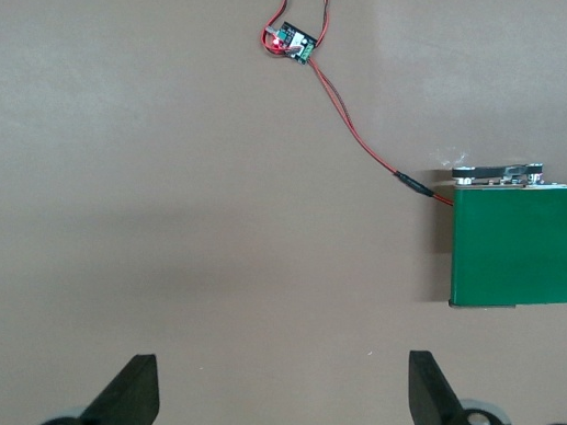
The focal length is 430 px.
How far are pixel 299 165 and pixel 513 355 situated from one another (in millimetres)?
420

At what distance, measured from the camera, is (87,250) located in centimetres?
62.3

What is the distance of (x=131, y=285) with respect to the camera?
24.72 inches

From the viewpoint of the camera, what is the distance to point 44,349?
65.8 cm

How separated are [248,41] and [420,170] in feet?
0.938

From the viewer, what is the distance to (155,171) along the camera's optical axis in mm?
594

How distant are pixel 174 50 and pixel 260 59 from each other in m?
0.113

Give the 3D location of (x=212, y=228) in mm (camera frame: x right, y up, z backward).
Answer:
(-98, -22, -603)

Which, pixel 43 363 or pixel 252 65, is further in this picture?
pixel 43 363

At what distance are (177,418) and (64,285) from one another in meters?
0.262

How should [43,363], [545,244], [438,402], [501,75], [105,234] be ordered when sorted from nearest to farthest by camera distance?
[438,402], [545,244], [501,75], [105,234], [43,363]

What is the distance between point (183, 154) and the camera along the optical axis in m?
0.587

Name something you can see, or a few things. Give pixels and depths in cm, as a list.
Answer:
- small circuit board (291, 44): 53.8 cm

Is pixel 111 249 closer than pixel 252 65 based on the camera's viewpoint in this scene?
No

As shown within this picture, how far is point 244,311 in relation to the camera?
0.623 metres

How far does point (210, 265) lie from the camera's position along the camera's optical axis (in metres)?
0.613

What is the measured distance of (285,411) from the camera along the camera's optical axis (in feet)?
2.130

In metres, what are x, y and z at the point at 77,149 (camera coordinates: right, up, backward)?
(-0.281, 0.086, -0.596)
